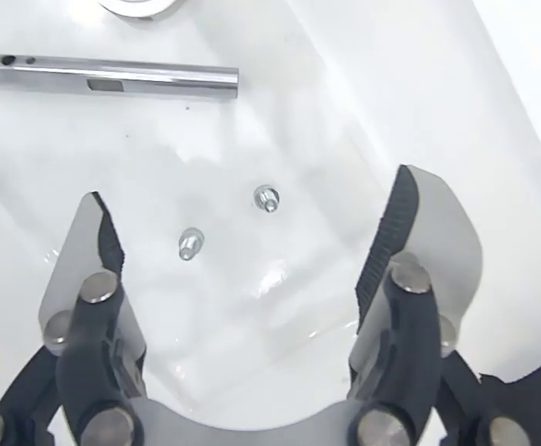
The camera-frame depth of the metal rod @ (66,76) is 16 cm.
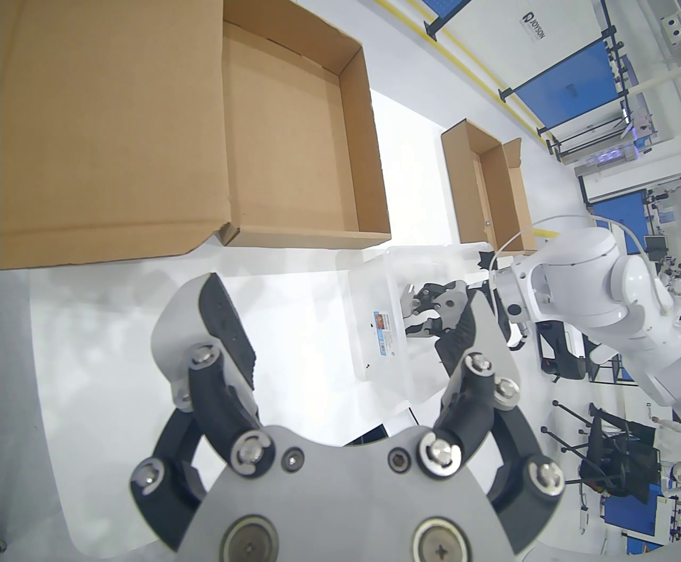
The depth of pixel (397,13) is 186 cm.
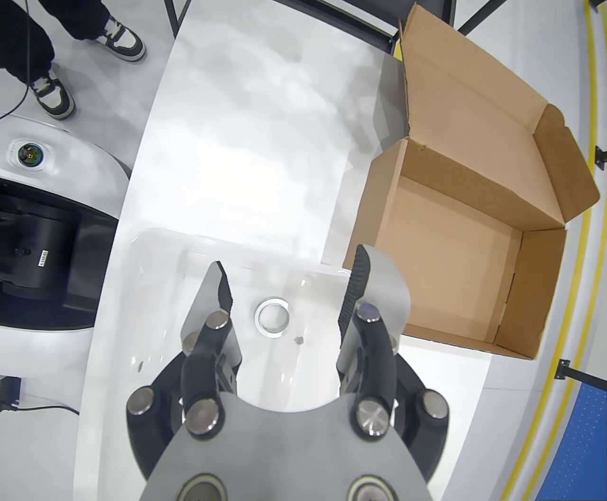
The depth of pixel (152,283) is 26 cm.
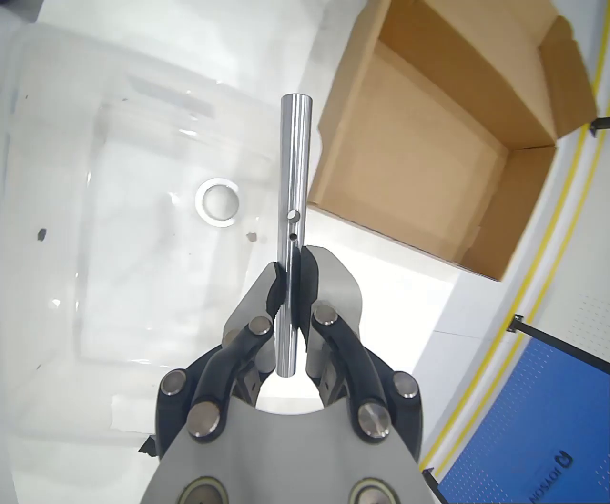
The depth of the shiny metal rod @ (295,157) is 10 cm.
